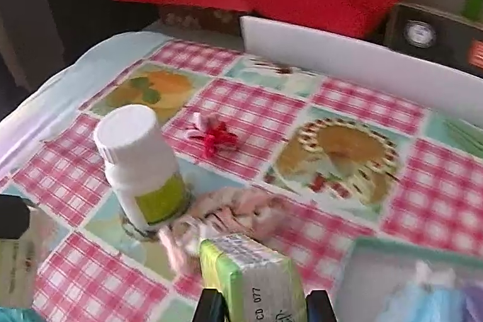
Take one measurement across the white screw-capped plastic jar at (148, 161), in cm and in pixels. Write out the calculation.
Real size ≈ 5.5 cm
Edge pixels: (108, 181), (172, 150)
Size in the image = √((172 - 108)² + (181 - 150)²) = 71 px
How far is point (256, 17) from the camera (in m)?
0.510
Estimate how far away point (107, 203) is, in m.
0.358
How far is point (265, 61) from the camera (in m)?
0.478
